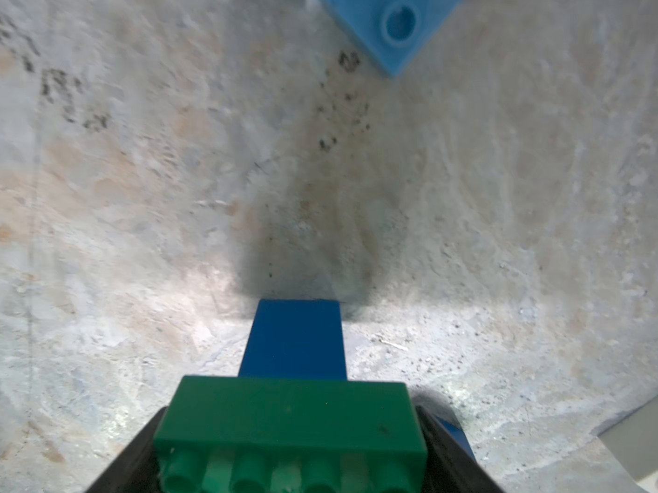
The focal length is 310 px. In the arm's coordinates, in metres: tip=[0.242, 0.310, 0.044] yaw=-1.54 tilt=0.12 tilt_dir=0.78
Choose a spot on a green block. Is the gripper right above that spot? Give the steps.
Green block: at (292, 389)
Where the gripper would land: (290, 423)
Error right in the picture: about 0.002 m
Error up in the picture: about 0.022 m
Picture right, in the arm's axes = (cos(yaw), sin(yaw)) = (cos(-1.54), sin(-1.54)) = (0.031, -1.000)
Picture up, in the arm's axes = (-sin(yaw), cos(yaw)) = (1.000, 0.031)
Move = error right * picture right + error up * picture up = 0.002 * (0.031, -1.000) + 0.022 * (1.000, 0.031) = (0.022, -0.001) m
Goal = tip + move = (0.242, 0.310) + (0.022, -0.001) = (0.264, 0.309) m
Distance to move = sqrt(0.022^2 + (-0.001)^2) = 0.022 m
Lined up (within 0.02 m)? 0.022 >= 0.02, so no
